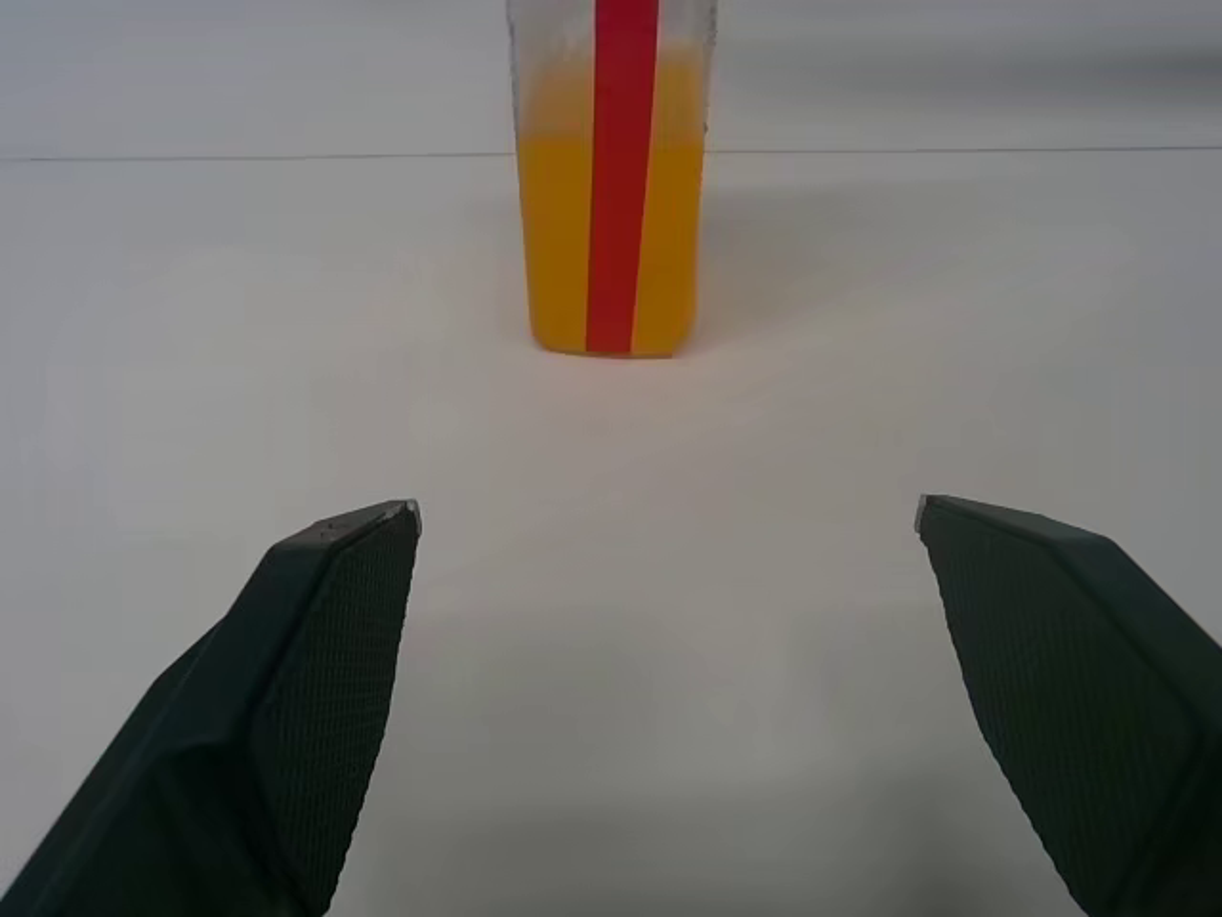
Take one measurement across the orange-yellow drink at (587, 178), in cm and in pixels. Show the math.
Physical size ≈ 4.0 cm
Endpoints: (520, 178), (701, 178)
Size in the image = 701 - 520 = 181 px
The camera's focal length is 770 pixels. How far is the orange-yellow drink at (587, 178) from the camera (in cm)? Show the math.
Distance from the camera = focal length × physical size / size in the image = 770 × 4.0 / 181 = 17.0 cm
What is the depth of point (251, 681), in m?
0.061
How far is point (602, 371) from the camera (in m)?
0.191
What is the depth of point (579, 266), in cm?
17.8
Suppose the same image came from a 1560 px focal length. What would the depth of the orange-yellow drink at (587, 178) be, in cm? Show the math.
Distance from the camera = focal length × physical size / size in the image = 1560 × 4.0 / 181 = 34.5 cm
